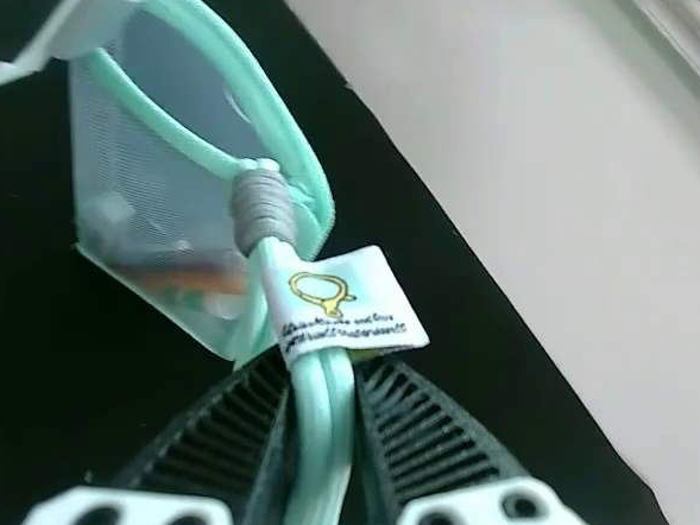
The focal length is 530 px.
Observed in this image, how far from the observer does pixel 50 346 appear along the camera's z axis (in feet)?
1.042

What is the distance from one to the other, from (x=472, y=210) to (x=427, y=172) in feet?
0.185

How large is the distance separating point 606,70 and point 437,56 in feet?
0.454

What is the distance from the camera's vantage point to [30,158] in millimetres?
356

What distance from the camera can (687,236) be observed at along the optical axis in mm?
361

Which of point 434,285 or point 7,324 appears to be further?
point 434,285

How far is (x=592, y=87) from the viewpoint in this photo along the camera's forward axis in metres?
0.362

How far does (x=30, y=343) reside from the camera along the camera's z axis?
314 mm

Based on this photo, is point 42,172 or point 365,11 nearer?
point 42,172

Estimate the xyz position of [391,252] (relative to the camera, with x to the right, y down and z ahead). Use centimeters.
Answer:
(3.6, -0.9, 45.7)

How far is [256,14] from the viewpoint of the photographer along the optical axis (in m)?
0.509

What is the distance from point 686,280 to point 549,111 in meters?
0.156

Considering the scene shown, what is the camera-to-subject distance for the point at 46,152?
0.361 m

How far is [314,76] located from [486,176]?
0.190m

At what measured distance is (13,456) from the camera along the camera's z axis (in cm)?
29.1

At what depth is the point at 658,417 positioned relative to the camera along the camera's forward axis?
44.9 cm

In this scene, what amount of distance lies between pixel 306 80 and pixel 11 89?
23.6cm

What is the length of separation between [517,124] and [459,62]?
0.228 ft

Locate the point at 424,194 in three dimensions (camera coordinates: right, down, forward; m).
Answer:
(0.070, -0.064, 0.500)

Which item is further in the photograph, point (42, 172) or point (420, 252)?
point (420, 252)

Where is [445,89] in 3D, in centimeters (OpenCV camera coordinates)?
(8.0, -14.5, 44.6)
